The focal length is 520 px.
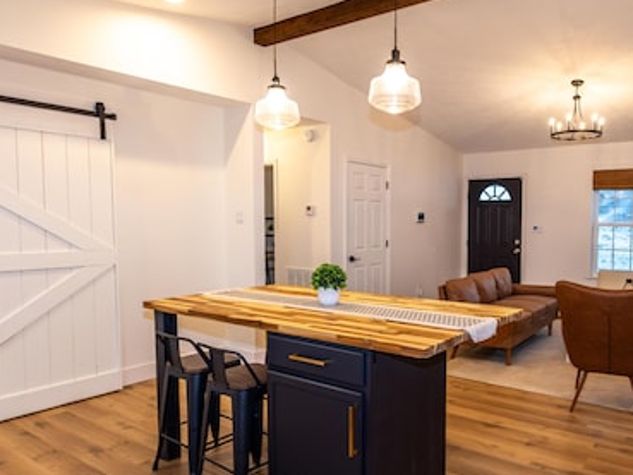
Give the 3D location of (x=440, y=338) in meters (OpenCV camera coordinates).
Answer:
(0.47, 0.38, 1.92)

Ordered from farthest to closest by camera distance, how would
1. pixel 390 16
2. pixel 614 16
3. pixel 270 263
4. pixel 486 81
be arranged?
pixel 270 263
pixel 486 81
pixel 390 16
pixel 614 16

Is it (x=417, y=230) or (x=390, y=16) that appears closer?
(x=390, y=16)

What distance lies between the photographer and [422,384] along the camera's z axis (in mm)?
2312

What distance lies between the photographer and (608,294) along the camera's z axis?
10.4 ft

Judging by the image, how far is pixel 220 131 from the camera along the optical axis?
5064 millimetres

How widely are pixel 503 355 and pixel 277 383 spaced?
10.5ft

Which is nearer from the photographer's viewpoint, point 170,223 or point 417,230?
point 170,223

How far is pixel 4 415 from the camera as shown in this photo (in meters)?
3.87

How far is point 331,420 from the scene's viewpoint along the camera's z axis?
7.15 ft

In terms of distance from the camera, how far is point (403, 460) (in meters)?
2.24

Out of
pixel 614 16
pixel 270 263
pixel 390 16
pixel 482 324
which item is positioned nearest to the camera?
pixel 482 324

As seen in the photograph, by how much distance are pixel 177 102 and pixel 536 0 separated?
3.05 metres

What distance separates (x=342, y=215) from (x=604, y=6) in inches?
124

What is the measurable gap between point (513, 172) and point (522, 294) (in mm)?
2132

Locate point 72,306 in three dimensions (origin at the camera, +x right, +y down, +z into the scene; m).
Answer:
(-1.73, 0.51, 4.19)

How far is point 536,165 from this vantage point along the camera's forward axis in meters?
7.11

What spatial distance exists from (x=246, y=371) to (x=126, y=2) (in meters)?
2.79

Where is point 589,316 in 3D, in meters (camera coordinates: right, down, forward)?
(1.84, 0.53, 3.25)

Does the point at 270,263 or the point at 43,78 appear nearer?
the point at 43,78

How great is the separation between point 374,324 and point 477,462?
3.96 ft

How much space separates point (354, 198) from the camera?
5.86 metres

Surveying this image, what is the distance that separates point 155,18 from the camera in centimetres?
418
